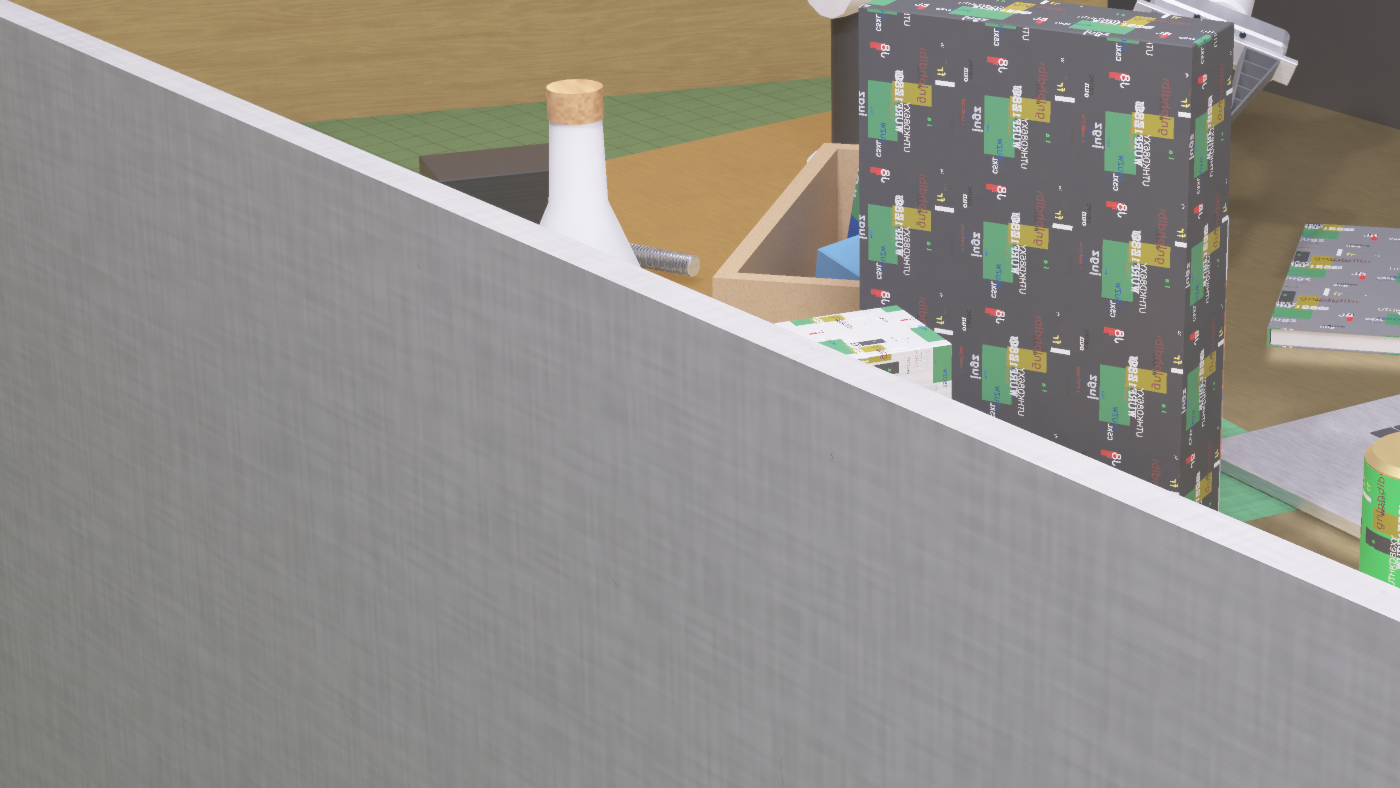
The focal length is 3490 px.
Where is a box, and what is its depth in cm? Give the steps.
Pixel: (1057, 216)
Endpoints: (859, 246), (1226, 258)
Apparent size = √((1226 - 859)² + (258 - 246)²) = 367 px
Actual size ≈ 20.9 cm
Depth = focal length × actual size / apparent size = 3490 × 20.9 / 367 = 198.7 cm
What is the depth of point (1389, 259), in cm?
247.0
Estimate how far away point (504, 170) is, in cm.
244.3
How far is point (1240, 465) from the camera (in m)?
2.110
